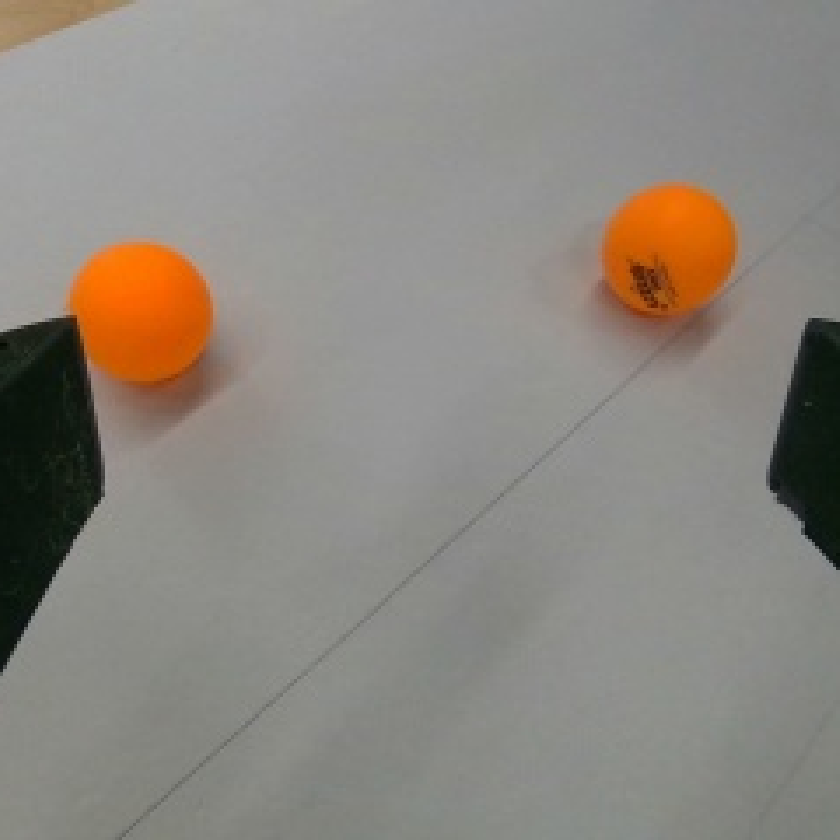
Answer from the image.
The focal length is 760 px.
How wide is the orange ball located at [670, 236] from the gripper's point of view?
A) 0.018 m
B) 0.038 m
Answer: B)
